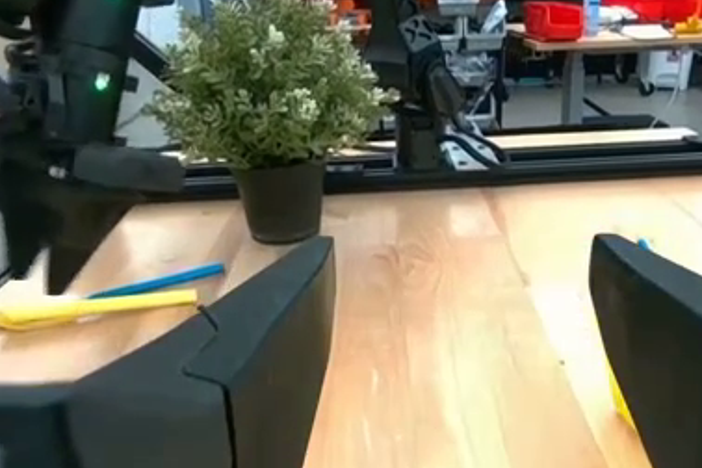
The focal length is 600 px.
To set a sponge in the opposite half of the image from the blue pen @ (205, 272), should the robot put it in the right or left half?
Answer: Right
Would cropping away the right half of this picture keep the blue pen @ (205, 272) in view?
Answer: Yes
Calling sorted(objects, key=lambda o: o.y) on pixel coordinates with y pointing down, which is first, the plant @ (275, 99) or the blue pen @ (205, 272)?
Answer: The plant
